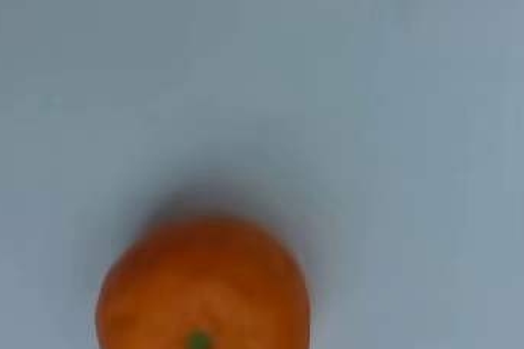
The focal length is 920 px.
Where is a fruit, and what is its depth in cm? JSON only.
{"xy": [204, 307], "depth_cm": 28.3}
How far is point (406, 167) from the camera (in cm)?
32.6
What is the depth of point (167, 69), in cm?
32.6
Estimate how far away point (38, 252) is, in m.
0.34
